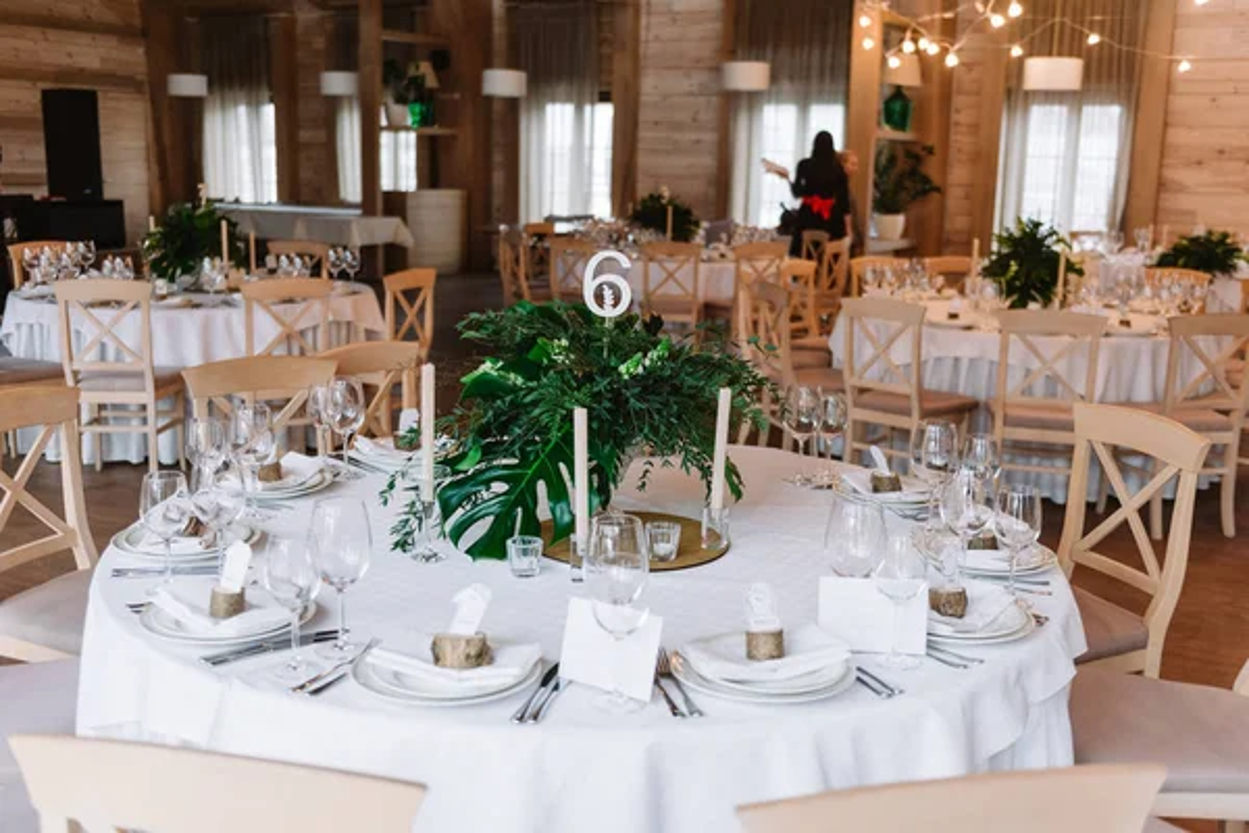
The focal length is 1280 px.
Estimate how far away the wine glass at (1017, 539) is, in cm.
248.4
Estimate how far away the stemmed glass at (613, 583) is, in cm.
200.8
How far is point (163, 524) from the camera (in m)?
2.551
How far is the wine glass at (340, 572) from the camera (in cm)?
207.0
